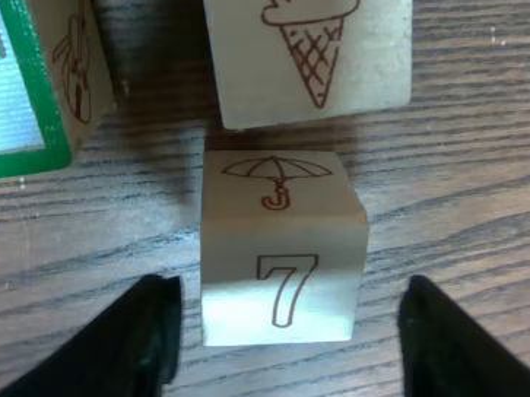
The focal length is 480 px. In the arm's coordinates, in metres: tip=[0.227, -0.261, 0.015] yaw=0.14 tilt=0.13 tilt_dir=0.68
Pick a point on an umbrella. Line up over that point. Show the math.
Umbrella: at (281, 244)
Where the gripper would land: (270, 303)
Error right in the picture ≈ 0.001 m
Error up in the picture ≈ 0.017 m
Picture right, in the arm's axes = (cos(yaw), sin(yaw)) = (cos(0.14), sin(0.14)) = (0.990, 0.140)
Picture up, in the arm's axes = (-sin(yaw), cos(yaw)) = (-0.140, 0.990)
Move = error right · picture right + error up · picture up = 0.001 · (0.990, 0.140) + 0.017 · (-0.140, 0.990) = (-0.001, 0.017) m
New position = tip + move = (0.227, -0.261) + (-0.001, 0.017) = (0.226, -0.244) m
Distance to move = √((-0.001)² + 0.017²) = 0.017 m
Lined up before the move (within 0.02 m)? 0.017 < 0.02, so yes
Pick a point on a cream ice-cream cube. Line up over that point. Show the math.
Cream ice-cream cube: at (305, 18)
Where the gripper would land: (270, 303)
Error right in the picture ≈ 0.004 m
Error up in the picture ≈ 0.058 m
Picture right, in the arm's axes = (cos(yaw), sin(yaw)) = (cos(0.14), sin(0.14)) = (0.990, 0.140)
Picture up, in the arm's axes = (-sin(yaw), cos(yaw)) = (-0.140, 0.990)
Move = error right · picture right + error up · picture up = 0.004 · (0.990, 0.140) + 0.058 · (-0.140, 0.990) = (-0.004, 0.058) m
New position = tip + move = (0.227, -0.261) + (-0.004, 0.058) = (0.223, -0.203) m
Distance to move = √((-0.004)² + 0.058²) = 0.058 m
Lined up before the move (within 0.02 m)? 0.058 ≥ 0.02, so no
